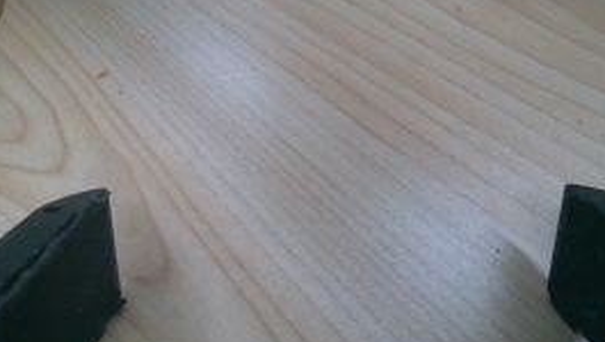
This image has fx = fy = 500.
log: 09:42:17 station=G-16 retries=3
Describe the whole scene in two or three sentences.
The photo is a close view of a bare surface with a visible wood grain running diagonally across it. A dark gripper finger shows at the lower left and another at the lower right, with nothing held between them. Soft light reflects off parts of the surface.
Find the distance between the table at column 288, row 128 and the camera. A rough figure will do.
12cm
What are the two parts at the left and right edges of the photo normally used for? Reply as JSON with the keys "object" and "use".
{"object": "gripper fingers", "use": "grasping and holding objects"}
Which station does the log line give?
G-16
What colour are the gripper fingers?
Black or very dark grey
